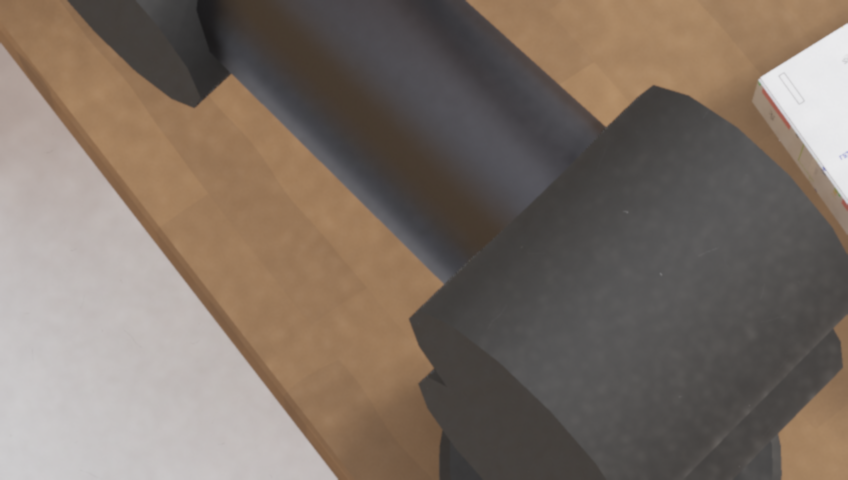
Say how far the point at 139,287 is from the point at 362,372. (in cm) No need to be exact.
about 70 cm
The point at 362,372 vs the point at 700,189, which is nearer the lens?
the point at 700,189
Give the depth of the point at 139,287 relative to the camera. (in cm) No need to be exact.
about 204 cm
The point at 89,436 is further than the point at 394,117 by how much in cm? No need to be exact.
about 87 cm
From this vantage point, how far off is the point at 465,41 in cm? No need to be exact.
about 115 cm
what's the real distance the point at 773,451 to the point at 89,436
(in cm) No need to be exact.
about 78 cm
